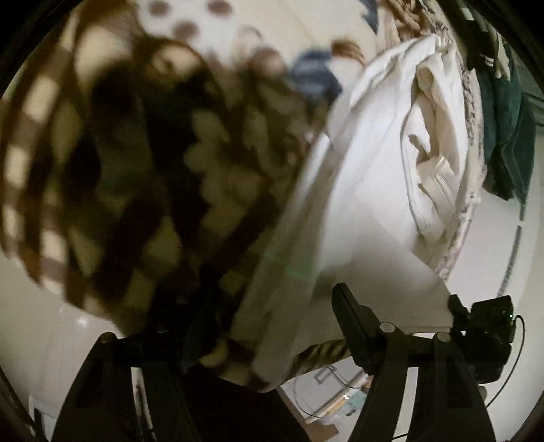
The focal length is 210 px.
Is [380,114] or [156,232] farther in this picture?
[380,114]

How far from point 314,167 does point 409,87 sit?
0.127 metres

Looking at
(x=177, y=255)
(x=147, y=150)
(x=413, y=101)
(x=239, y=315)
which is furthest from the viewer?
(x=413, y=101)

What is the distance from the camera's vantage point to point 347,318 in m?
0.086

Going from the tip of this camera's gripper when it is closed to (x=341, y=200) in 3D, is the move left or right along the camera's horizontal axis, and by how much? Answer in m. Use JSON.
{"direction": "right", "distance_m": 0.038}

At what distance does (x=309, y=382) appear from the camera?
719 mm

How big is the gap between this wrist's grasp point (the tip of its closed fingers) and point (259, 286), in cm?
2.9

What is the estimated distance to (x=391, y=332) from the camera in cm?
6.7

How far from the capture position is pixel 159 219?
7.5 centimetres

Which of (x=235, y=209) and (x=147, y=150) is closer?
(x=147, y=150)

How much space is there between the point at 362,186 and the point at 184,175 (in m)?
0.104

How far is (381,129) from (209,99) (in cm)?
10.2

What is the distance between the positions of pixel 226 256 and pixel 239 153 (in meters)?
0.047

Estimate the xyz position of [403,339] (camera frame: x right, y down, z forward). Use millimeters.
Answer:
(51, 44, 62)

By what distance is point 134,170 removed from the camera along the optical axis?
6.3 cm

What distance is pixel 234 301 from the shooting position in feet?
0.332

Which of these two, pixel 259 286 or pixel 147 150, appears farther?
pixel 259 286

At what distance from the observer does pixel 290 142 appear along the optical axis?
3.55 inches

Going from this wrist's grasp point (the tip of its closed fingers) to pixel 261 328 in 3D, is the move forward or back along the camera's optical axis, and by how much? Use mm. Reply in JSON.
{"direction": "back", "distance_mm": 25}

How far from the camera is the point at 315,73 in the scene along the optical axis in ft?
0.265

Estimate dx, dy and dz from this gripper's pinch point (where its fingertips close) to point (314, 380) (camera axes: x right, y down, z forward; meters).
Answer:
(0.179, 0.620, 0.583)

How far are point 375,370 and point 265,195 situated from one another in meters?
0.087

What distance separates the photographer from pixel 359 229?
0.131m

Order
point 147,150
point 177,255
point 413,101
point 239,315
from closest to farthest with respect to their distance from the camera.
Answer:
point 147,150 < point 177,255 < point 239,315 < point 413,101

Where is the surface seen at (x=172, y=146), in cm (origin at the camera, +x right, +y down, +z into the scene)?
(-3.8, -3.1, 6.7)

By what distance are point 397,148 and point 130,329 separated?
210 millimetres

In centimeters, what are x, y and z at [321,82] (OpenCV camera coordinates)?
(2.4, -7.4, 8.4)
